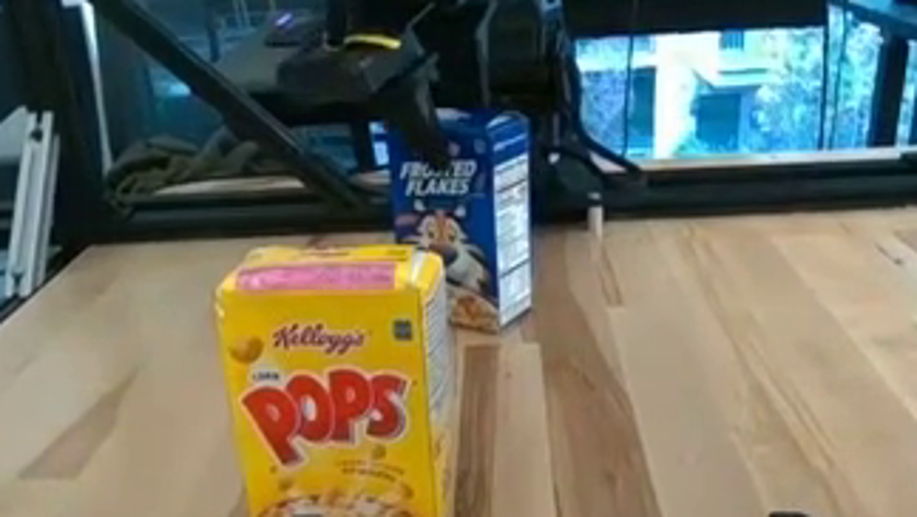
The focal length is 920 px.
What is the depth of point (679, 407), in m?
0.47
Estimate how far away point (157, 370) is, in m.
0.54
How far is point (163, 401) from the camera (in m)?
0.51
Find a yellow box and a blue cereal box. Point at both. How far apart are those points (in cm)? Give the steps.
Yellow box: at (333, 336), depth ≈ 31.7 cm
Blue cereal box: at (461, 203), depth ≈ 53.7 cm
Gap in the image plane ≈ 10.0 cm
Depth gap = 53.7 - 31.7 = 22.0 cm
Straight-line distance = sqrt(gap in the image plane^2 + depth gap^2) = sqrt(10.0^2 + 22.0^2) = 24.2 cm
